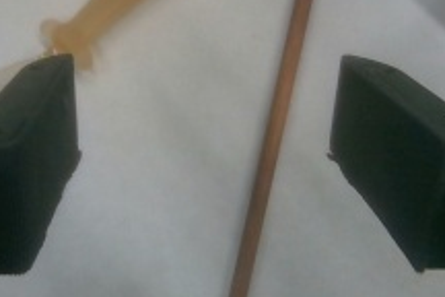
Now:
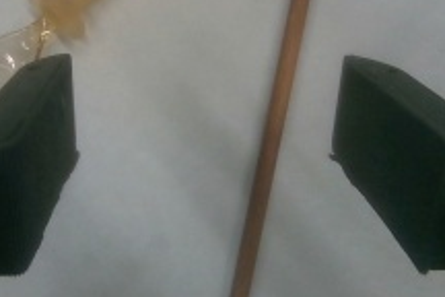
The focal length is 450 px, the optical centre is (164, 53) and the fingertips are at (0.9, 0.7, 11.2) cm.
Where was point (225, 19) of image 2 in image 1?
[225, 54]
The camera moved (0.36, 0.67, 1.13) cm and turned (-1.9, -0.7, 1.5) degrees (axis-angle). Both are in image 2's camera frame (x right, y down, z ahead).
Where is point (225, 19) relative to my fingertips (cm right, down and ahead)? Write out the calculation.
Match in image 1: (225, 54)
Lens distortion: small
With the camera's turn undone = (225, 54) rotated by (1.9, 0.7, -1.5) degrees = (230, 37)
Shift in y = 37 − 19 = 18 px
Pixels from centre = 37 − 53 = -16 px
Depth = (focal length × move down − pixels from centre × move ahead) ÷ shift = (450 × 0.67 − (-16) × 1.13) ÷ 18 = (301.5 − (-18.08)) ÷ 18 = 319.58 ÷ 18 = 17.8 cm
Right of the camera = (x − centre x) × depth ÷ focal length = (225 − 164) × 17.8 ÷ 450 = 2.4 cm
Down from the camera = (y − centre y) × depth ÷ focal length = (19 − 53) × 17.8 ÷ 450 = -1.3 cm
Offset = (right, down, depth) − fingertips = (2.4, -1.3, 17.8) − (0.9, 0.7, 11.2) = (1.5, -2.0, 6.6) cm
If I closed now, would that point be between the fingertips? no
